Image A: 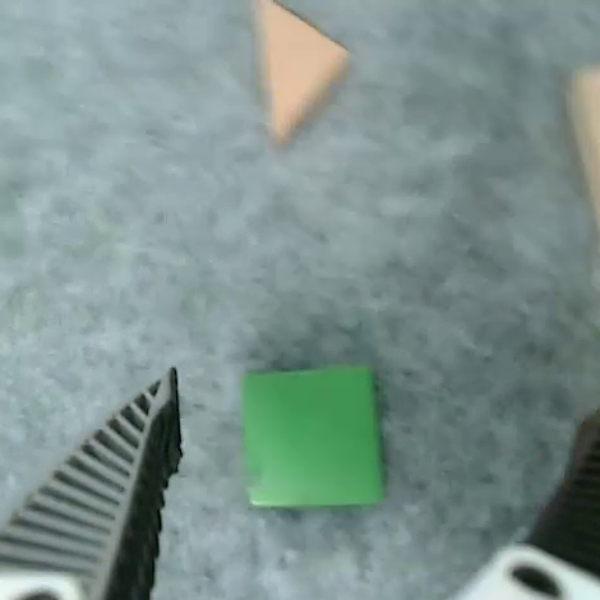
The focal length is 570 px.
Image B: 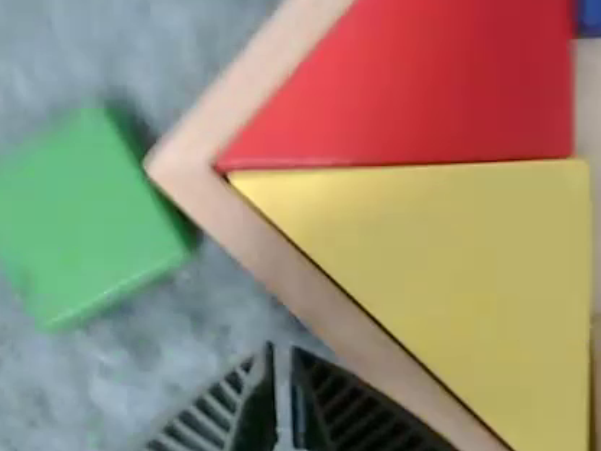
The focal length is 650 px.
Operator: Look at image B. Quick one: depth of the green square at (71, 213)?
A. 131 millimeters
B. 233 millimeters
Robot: A
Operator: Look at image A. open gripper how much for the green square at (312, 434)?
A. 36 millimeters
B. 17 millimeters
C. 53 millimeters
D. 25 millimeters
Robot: A
